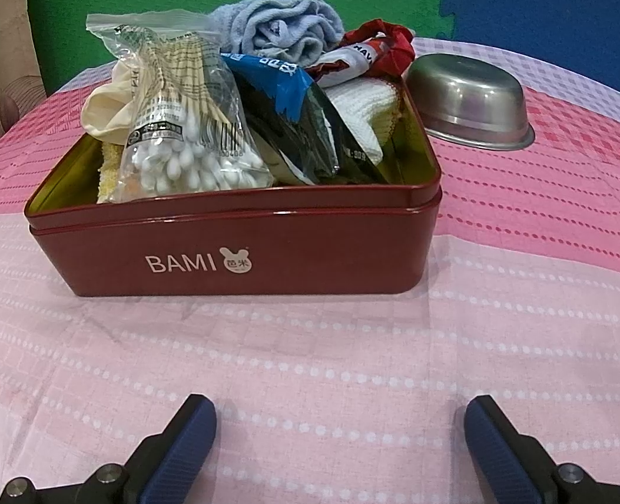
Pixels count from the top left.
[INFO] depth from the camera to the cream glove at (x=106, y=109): 14.7 centimetres
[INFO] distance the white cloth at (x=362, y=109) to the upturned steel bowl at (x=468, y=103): 11.7 centimetres
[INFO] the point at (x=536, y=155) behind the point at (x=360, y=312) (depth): 8.7 centimetres
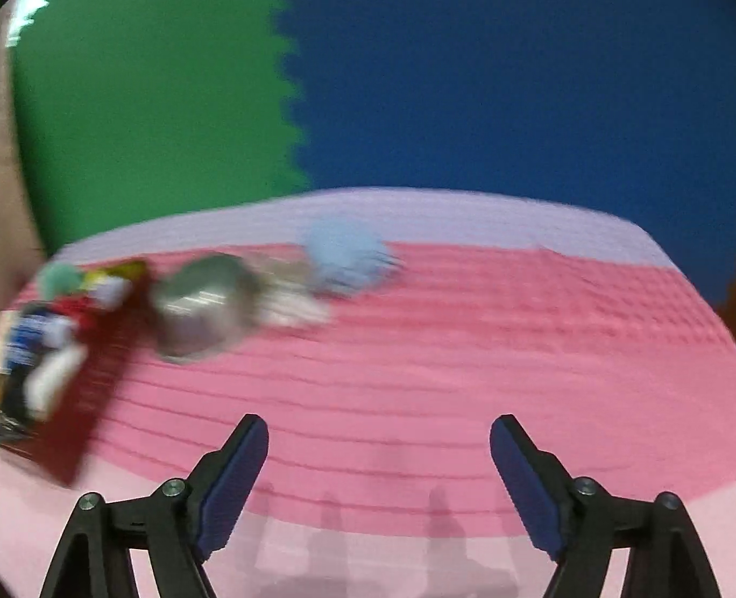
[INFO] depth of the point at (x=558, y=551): 4.8 centimetres
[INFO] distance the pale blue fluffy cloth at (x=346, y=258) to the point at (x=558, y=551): 27.1 centimetres
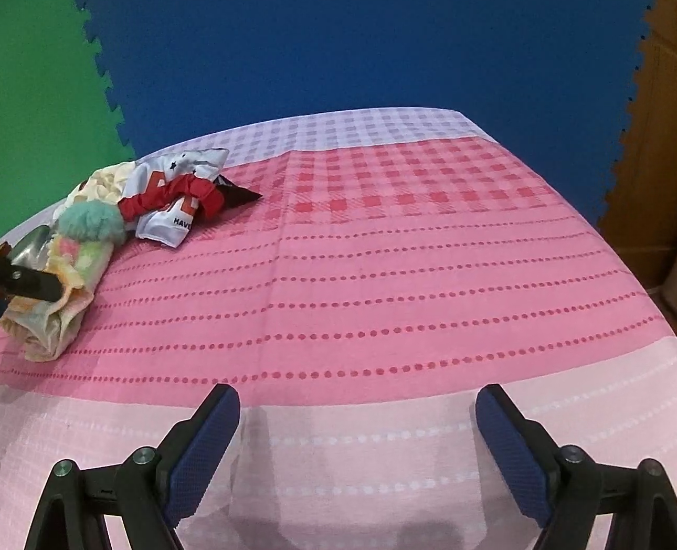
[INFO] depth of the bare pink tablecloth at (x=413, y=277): 17.0 centimetres
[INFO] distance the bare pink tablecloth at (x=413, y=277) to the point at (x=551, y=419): 10.0 centimetres
